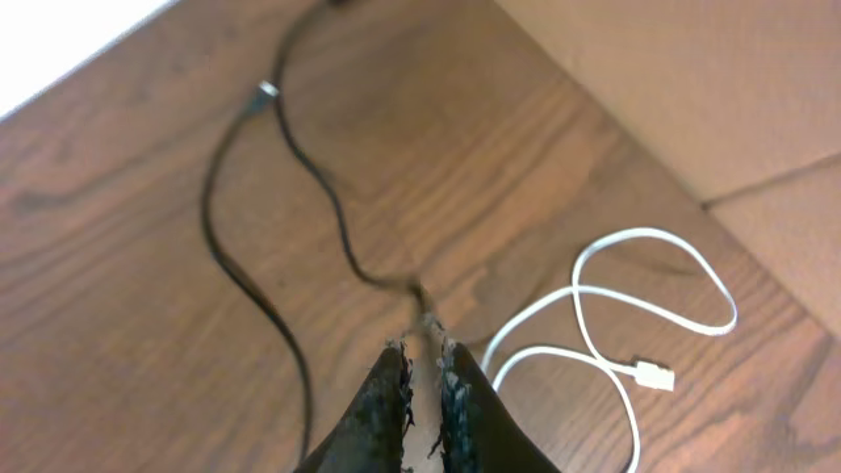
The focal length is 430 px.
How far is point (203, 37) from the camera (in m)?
0.347
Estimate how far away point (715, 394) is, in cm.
29.5
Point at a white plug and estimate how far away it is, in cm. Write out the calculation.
Location: (655, 376)
Opposite edges: (634, 372), (674, 380)
Size in the image = sqrt((674 - 634)**2 + (380 - 372)**2) = 41 px
Physical size ~ 2.9 cm
Distance = focal length * physical size / size in the image = 430 * 2.9 / 41 = 30.4 cm
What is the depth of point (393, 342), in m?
0.301
